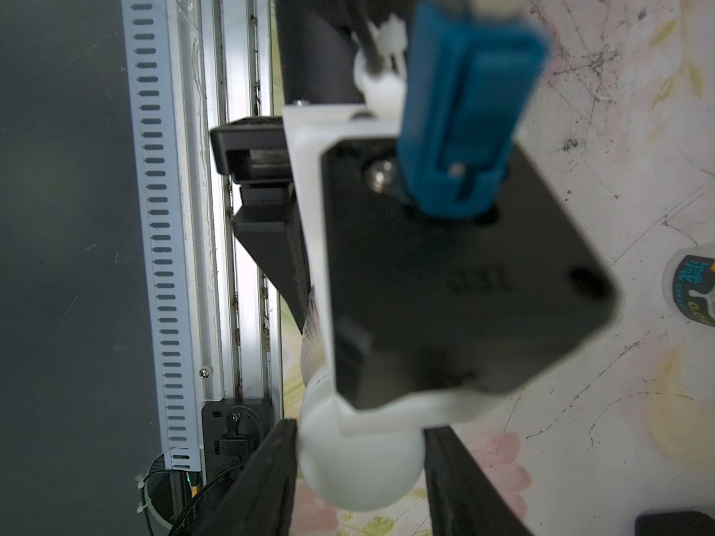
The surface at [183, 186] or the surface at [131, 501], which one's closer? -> the surface at [183, 186]
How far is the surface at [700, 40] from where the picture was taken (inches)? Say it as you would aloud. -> ten inches
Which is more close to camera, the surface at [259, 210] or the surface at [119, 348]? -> the surface at [259, 210]
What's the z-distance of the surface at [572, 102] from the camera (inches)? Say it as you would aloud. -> ten inches
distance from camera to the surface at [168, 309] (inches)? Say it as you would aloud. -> twelve inches
